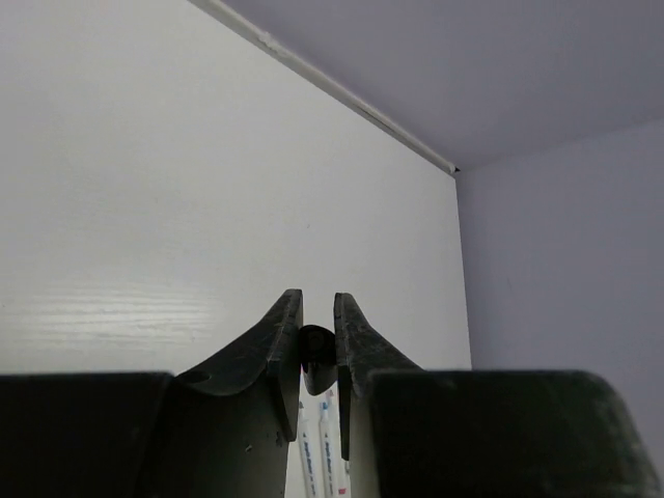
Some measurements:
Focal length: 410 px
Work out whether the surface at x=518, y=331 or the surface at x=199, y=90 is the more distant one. The surface at x=518, y=331.
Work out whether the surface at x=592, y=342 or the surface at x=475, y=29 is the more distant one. The surface at x=592, y=342.
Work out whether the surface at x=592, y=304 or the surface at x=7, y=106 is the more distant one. The surface at x=592, y=304.
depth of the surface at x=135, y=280 30.8 centimeters.
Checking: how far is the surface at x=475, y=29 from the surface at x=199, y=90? 32.6 centimeters.
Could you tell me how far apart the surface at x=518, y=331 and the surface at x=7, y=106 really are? 80.2 centimeters.
